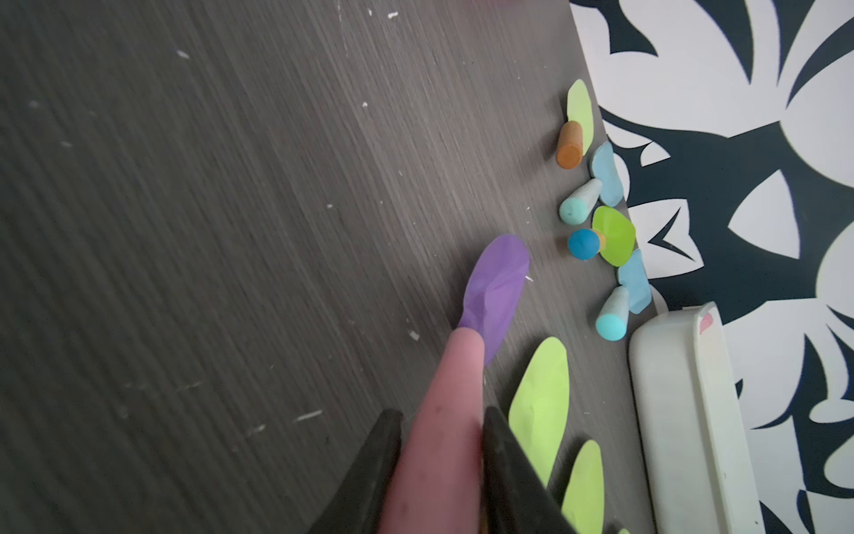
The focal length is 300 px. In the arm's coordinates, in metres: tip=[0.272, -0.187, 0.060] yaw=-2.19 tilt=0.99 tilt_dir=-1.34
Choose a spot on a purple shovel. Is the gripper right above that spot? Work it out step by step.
Purple shovel: pixel (496, 282)
Going straight down, the gripper lands at: (358, 400)
Error right in the image ≈ 0.065 m
Error up in the image ≈ 0.050 m
Image right, in the arm's axes = (cos(yaw), sin(yaw)) = (cos(-2.19), sin(-2.19)) = (-0.580, -0.814)
Image up, in the arm's axes = (-sin(yaw), cos(yaw)) = (0.814, -0.580)
Move = error right × image right + error up × image up = 0.065 × (-0.580, -0.814) + 0.050 × (0.814, -0.580) = (0.003, -0.082) m
Target = tip + move = (0.272, -0.187) + (0.003, -0.082) = (0.275, -0.269) m
Distance to move = √(0.003² + (-0.082)²) = 0.082 m
Lined up (within 0.02 m)? 0.082 ≥ 0.02, so no
